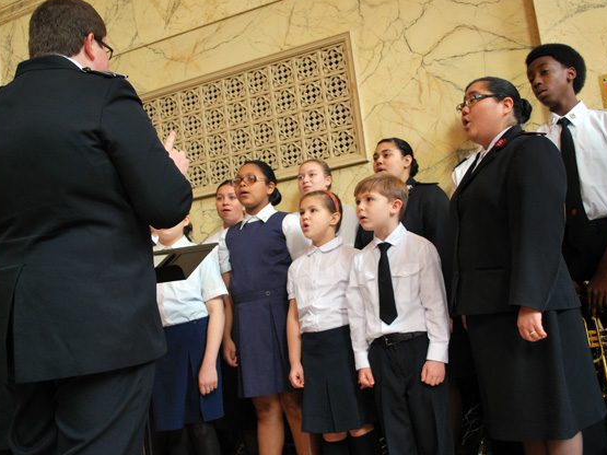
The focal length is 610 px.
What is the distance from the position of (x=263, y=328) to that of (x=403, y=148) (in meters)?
1.25

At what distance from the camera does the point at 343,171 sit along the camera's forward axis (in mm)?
3940

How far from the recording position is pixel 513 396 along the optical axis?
6.31ft

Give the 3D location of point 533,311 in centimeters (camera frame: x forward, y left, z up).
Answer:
(185, -69, -25)

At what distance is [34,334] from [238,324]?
1709mm

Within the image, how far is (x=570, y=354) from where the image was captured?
1.94 m

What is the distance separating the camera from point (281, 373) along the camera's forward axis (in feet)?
9.41

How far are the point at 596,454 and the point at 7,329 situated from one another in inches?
83.3

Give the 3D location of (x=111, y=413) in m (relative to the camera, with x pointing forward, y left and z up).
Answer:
(1.33, 0.42, -0.40)

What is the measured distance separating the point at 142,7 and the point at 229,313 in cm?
282

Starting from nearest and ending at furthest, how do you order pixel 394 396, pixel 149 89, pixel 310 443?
pixel 394 396
pixel 310 443
pixel 149 89

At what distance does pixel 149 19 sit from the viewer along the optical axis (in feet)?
15.5

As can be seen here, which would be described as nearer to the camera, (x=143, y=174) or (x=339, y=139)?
(x=143, y=174)

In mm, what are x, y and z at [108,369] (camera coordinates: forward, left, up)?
(1328, 420, -305)

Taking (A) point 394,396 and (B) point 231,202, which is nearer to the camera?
(A) point 394,396

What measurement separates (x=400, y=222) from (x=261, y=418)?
1.14 meters

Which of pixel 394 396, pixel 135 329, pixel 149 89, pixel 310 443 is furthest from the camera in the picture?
pixel 149 89

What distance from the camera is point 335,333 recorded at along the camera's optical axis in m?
2.62

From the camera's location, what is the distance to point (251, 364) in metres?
2.89

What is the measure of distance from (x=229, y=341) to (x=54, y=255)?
186 cm

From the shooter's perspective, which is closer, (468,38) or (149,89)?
(468,38)

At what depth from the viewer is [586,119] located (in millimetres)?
2653

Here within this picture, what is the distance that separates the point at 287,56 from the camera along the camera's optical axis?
13.7 ft
